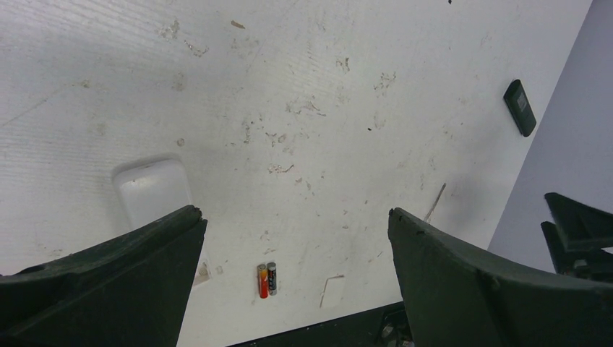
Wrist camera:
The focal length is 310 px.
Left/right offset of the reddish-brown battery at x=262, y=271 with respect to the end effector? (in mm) 44 left
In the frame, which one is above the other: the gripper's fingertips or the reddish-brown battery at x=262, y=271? the gripper's fingertips
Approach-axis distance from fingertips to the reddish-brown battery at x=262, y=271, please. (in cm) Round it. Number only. 6
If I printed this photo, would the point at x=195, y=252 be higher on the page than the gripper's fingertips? no
